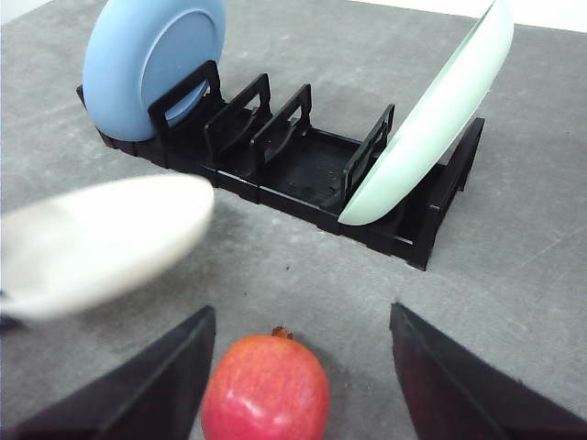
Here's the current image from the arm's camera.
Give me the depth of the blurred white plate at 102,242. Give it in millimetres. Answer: roughly 317 millimetres
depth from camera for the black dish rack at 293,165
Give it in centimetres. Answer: roughly 45.1 centimetres
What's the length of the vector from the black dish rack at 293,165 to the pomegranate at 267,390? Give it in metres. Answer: roughly 0.269 metres
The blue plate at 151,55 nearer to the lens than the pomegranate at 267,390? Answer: no
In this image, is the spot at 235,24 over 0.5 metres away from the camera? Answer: yes
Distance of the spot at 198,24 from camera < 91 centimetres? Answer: yes
